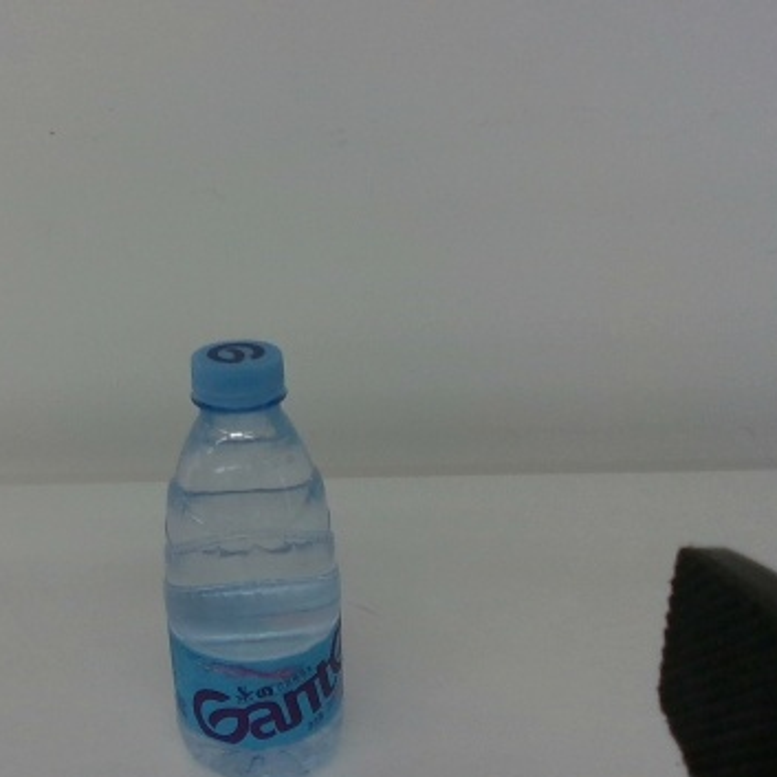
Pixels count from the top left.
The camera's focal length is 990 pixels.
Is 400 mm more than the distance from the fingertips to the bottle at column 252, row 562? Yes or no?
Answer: Yes
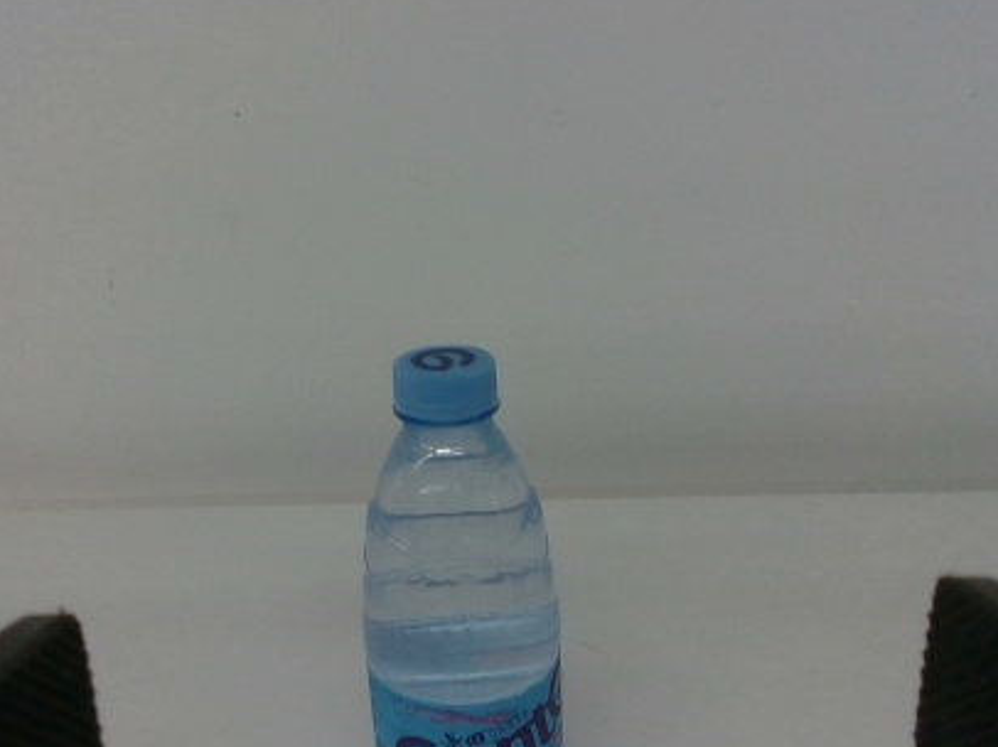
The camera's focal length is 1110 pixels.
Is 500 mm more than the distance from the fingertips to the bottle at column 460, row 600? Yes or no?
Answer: Yes
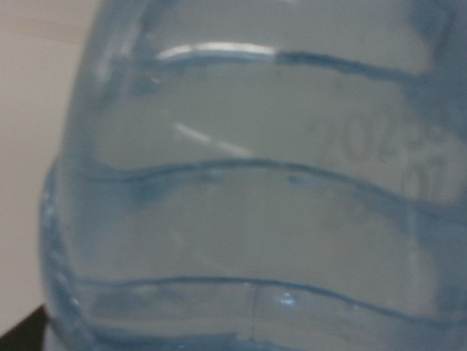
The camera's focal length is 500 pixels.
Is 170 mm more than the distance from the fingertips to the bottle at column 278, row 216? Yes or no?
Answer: Yes
